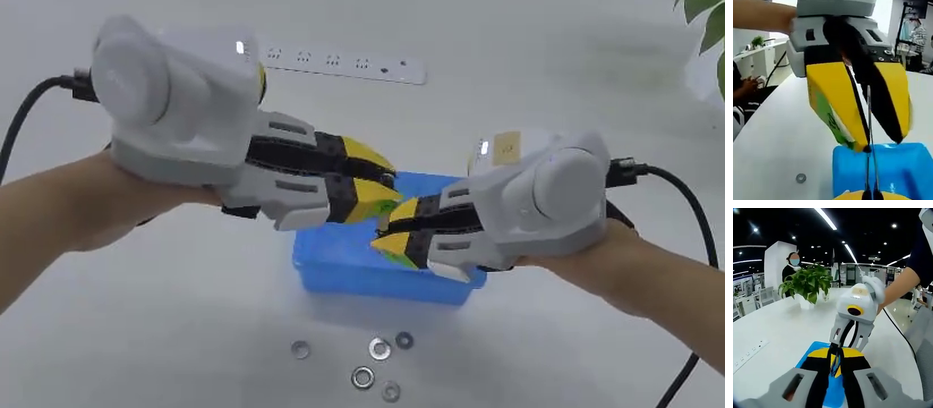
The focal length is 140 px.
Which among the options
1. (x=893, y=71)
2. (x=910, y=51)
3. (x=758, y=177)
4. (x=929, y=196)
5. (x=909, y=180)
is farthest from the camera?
(x=910, y=51)

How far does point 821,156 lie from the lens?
0.717 feet

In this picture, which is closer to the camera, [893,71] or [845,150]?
[893,71]

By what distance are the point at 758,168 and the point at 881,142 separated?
222 millimetres

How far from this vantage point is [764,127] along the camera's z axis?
297 mm

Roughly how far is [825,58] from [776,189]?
183mm

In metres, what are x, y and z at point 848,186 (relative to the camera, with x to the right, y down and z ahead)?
(0.015, 0.113, 0.165)

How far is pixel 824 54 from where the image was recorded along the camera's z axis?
8.7 cm

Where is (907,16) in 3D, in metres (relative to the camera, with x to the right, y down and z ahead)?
(0.888, -1.215, 1.555)

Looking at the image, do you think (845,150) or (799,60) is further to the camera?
(845,150)

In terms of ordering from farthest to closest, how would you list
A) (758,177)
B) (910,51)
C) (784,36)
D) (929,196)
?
(784,36) > (910,51) > (758,177) > (929,196)

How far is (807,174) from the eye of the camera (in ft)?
0.616

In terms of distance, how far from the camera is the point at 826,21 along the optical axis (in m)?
0.121

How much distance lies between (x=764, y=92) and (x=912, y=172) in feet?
3.428

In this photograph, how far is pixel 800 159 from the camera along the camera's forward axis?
0.216 meters

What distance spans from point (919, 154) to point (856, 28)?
0.170m

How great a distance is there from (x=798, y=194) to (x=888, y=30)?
4.699 metres

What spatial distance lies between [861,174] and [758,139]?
215mm

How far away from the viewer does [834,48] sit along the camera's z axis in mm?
90

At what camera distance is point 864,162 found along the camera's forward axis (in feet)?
0.557

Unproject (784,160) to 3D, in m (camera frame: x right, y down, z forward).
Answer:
(-0.085, 0.093, 0.214)

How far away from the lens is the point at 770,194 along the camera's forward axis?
15.8 cm

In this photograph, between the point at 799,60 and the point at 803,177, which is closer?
the point at 799,60
